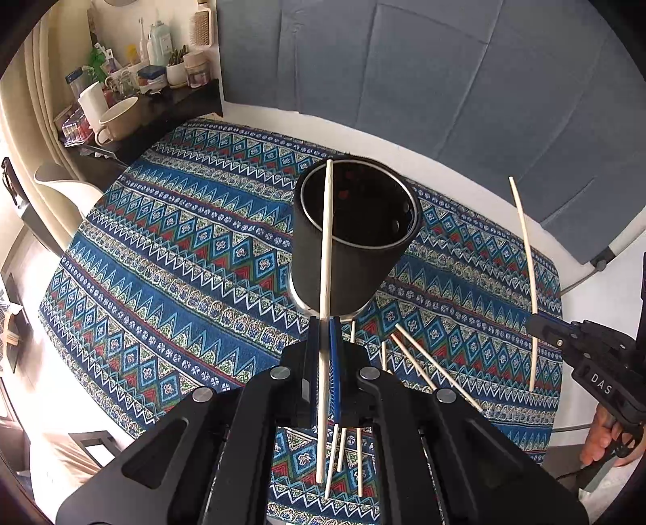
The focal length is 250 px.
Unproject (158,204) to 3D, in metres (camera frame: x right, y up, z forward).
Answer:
(-0.290, 0.104, 0.365)

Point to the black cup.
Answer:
[351, 238]

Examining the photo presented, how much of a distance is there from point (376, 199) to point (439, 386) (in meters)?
0.26

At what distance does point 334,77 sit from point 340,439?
627mm

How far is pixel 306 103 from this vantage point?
501 millimetres

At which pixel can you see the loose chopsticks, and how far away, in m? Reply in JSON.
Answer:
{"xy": [434, 361], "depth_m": 0.291}

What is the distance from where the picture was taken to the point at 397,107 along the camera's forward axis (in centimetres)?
42.8

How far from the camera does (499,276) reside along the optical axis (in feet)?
1.25

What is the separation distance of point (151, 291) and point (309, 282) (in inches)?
9.23

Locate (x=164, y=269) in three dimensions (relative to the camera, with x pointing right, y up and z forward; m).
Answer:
(-0.230, -0.009, 0.312)

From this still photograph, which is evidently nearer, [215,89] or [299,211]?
[299,211]

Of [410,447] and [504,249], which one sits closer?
[410,447]

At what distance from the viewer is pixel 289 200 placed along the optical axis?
385mm

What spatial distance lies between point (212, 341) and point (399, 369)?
0.24 m

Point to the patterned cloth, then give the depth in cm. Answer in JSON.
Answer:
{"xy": [181, 250], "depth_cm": 32.9}

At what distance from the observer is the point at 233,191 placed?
0.39 metres

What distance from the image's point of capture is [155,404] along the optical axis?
0.22 metres

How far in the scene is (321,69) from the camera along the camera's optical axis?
0.41 metres

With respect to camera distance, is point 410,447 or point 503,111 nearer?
point 410,447

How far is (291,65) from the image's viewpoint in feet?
1.39
